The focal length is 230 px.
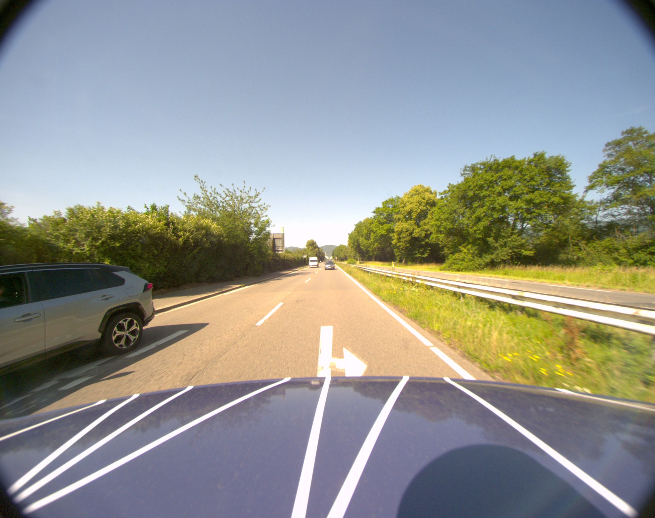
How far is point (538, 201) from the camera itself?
68.4ft

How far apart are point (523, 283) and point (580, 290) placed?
444 cm

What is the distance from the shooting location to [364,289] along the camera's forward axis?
1432 cm

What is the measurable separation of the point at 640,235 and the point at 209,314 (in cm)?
3733

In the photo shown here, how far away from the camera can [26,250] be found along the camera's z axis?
6.92 metres

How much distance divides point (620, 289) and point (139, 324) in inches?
880

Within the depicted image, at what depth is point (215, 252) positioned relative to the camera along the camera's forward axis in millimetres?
16230

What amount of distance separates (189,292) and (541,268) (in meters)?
37.5

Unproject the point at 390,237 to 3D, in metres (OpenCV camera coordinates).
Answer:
(13.72, -5.29, 50.95)

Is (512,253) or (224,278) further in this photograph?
(512,253)

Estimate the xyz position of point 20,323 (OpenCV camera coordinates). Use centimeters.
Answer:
(-388, 78, 289)

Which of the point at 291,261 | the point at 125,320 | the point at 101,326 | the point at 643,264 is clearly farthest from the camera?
the point at 291,261

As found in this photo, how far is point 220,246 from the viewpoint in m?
16.3

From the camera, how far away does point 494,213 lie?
22401 mm

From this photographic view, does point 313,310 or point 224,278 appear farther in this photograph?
point 224,278

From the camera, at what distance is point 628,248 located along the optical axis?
21.0 m

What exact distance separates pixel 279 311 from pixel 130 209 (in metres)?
11.7

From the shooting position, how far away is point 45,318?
312cm

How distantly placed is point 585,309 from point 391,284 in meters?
7.91

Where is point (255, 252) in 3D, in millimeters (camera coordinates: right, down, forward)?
(-7695, -976, 24064)

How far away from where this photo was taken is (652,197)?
765 inches

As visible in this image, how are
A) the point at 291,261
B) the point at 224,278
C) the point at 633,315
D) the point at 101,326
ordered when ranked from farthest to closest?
the point at 291,261
the point at 224,278
the point at 633,315
the point at 101,326

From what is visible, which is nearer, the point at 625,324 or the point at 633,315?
the point at 625,324
